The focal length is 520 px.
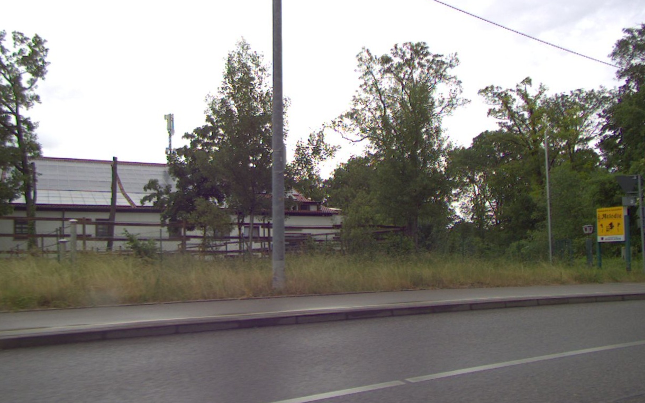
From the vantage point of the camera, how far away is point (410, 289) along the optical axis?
42.6 ft

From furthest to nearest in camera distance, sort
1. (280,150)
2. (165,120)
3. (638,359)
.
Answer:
(165,120) → (280,150) → (638,359)

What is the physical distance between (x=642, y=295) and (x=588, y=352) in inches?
314

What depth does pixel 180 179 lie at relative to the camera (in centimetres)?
3293

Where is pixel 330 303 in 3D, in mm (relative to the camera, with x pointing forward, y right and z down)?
(9431, 135, 1781)

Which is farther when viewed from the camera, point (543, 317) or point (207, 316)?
point (543, 317)

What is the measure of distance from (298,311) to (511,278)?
9.78 meters

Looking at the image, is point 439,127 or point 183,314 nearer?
point 183,314

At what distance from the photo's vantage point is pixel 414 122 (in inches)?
891

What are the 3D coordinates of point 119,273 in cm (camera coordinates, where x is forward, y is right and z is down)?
(1091, -446, 150)

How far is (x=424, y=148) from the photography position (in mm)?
23462

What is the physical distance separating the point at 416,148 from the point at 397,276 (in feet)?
31.9

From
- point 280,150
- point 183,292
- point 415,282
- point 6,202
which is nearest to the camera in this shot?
point 183,292

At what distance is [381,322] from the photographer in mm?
8213

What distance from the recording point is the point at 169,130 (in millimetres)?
65130

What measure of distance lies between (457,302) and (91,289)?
7075 mm

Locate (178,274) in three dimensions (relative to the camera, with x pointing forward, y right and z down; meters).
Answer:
(11.35, -3.25, 1.57)

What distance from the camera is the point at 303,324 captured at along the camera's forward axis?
7.88 meters

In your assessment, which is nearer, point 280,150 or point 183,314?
point 183,314

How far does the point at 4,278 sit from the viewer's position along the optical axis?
934 centimetres

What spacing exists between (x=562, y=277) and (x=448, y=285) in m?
5.30

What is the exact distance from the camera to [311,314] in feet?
27.3

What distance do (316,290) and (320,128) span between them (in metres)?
7.81
